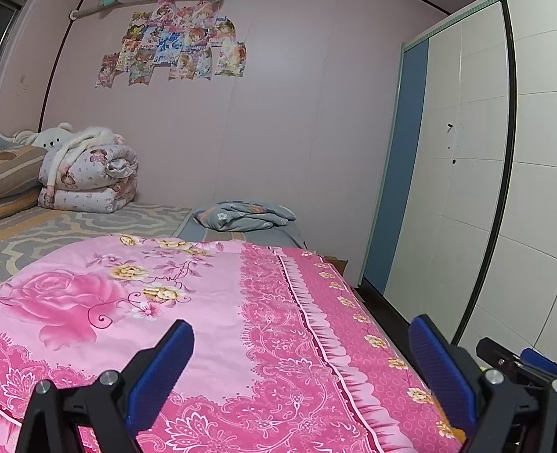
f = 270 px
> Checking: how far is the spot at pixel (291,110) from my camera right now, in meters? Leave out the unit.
1.8
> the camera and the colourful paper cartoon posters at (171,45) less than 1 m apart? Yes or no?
No.
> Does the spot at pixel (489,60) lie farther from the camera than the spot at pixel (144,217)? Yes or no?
No.
